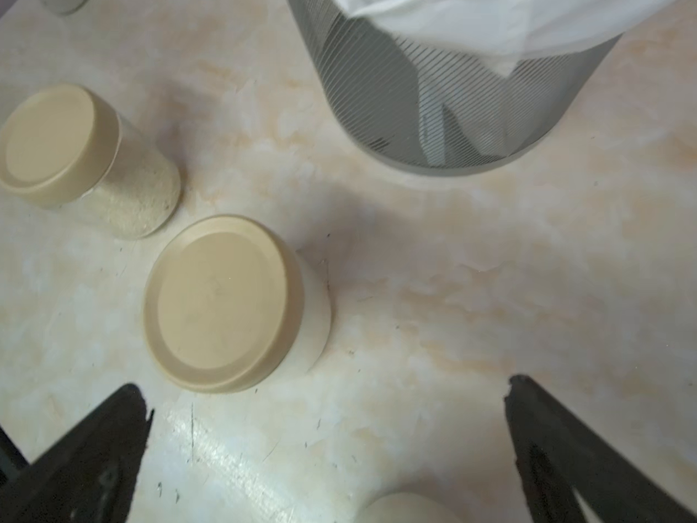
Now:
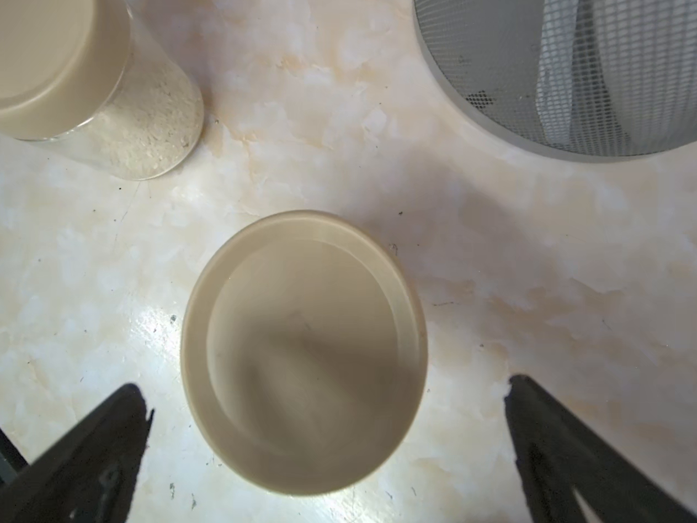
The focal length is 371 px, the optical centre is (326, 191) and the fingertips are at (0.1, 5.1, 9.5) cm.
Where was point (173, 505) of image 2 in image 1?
[160, 502]
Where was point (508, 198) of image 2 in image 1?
[406, 211]
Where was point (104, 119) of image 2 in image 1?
[107, 196]
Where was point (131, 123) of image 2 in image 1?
[126, 197]
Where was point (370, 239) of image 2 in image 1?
[262, 229]
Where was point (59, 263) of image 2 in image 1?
[74, 314]
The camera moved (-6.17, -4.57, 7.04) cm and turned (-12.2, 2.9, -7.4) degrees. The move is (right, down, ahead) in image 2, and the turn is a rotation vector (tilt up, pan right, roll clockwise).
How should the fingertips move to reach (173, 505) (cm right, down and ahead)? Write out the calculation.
In image 1: (160, 502)
Lens distortion: small
Without the rotation = (160, 502) rotated by (12.2, -2.9, 7.4) degrees = (130, 371)
Parallax in y = 371 - 505 = -134 px
Pixels from centre = 371 - 191 = 180 px
Depth = (focal length × move down - pixels from centre × move ahead) / parallax = (371 × (-4.57) - 180 × 7.04) / (-134) = (-1695.47 - 1267.2) / (-134) = -2962.67 / (-134) = 22.1 cm
Right of the camera ≈ -9.2 cm
Down from the camera ≈ 17.5 cm
Offset = (right, down, depth) - fingertips = (-9.2, 17.5, 22.1) - (0.1, 5.1, 9.5) = (-9.3, 12.4, 12.6) cm
Would closing now pinch that exact spot? no
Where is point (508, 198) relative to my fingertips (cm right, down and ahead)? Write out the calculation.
In image 1: (406, 211)
Lens distortion: small
Without the rotation = (406, 211) rotated by (12.2, -2.9, 7.4) degrees = (389, 141)
Parallax in x = 389 - 508 = -119 px
Pixels from centre = 389 - 326 = 63 px
Depth = (focal length × move right - pixels from centre × move ahead) / parallax = (371 × (-6.17) - 63 × 7.04) / (-119) = (-2289.07 - 443.52) / (-119) = -2732.59 / (-119) = 23.0 cm
Right of the camera = (x - centre x) × depth / focal length = (508 - 326) × 23.0 / 371 = 11.3 cm
Down from the camera = (y - centre y) × depth / focal length = (198 - 191) × 23.0 / 371 = 0.4 cm
Offset = (right, down, depth) - fingertips = (11.3, 0.4, 23.0) - (0.1, 5.1, 9.5) = (11.2, -4.7, 13.5) cm
Would closing now pinch that exact spot? no
